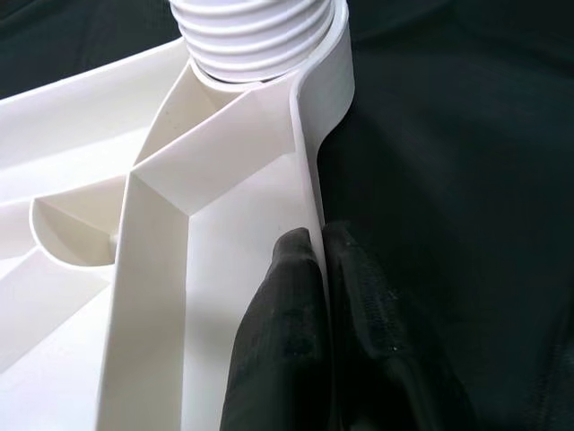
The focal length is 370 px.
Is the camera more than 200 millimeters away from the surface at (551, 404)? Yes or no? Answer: No.
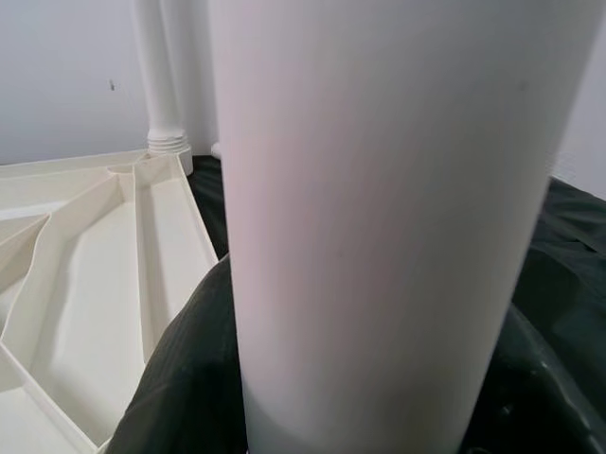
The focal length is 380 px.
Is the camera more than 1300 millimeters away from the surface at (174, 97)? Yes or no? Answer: No.
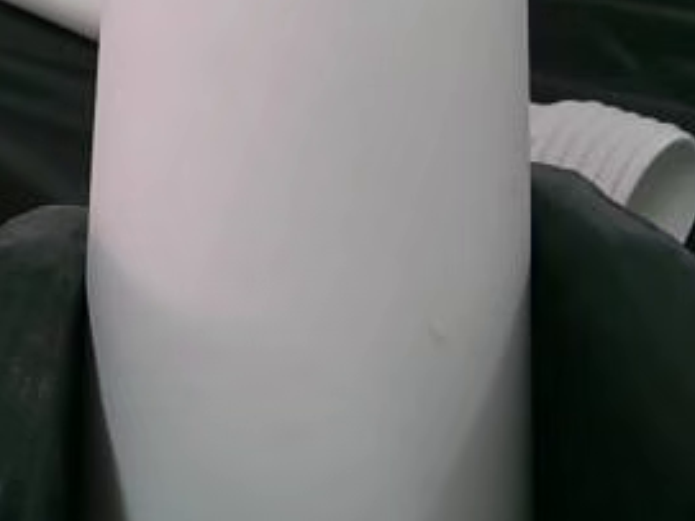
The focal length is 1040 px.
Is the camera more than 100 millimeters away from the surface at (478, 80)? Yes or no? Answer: No.
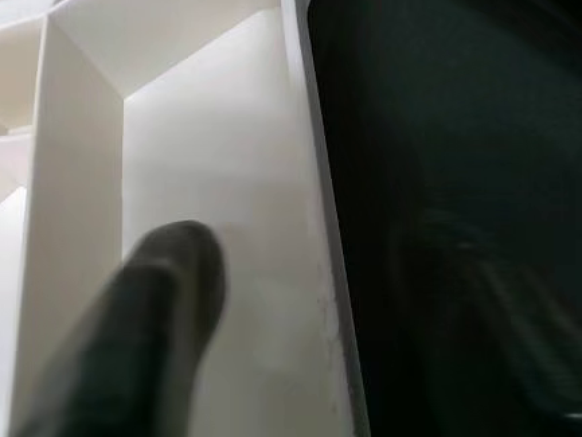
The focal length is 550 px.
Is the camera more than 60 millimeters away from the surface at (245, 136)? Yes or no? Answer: Yes.
